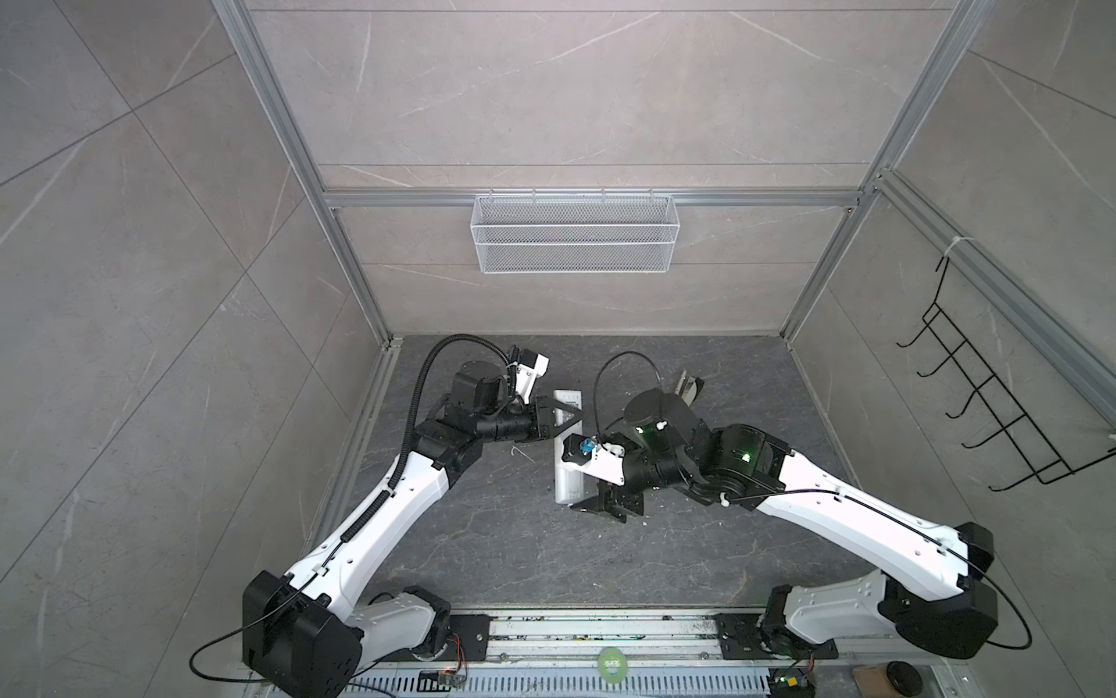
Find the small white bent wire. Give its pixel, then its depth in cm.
(513, 447), 99.9 cm
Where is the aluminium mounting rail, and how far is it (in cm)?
(512, 638), 76.3 cm
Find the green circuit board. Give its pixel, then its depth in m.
(791, 682), 0.715 m
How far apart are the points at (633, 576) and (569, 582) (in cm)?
12.4
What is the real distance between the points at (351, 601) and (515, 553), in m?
0.457
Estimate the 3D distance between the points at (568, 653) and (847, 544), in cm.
52.5
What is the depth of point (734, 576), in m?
0.822
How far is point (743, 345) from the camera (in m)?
1.211
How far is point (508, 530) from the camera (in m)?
0.877
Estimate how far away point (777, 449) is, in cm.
45.9
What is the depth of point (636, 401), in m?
0.513
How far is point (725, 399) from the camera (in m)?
1.091
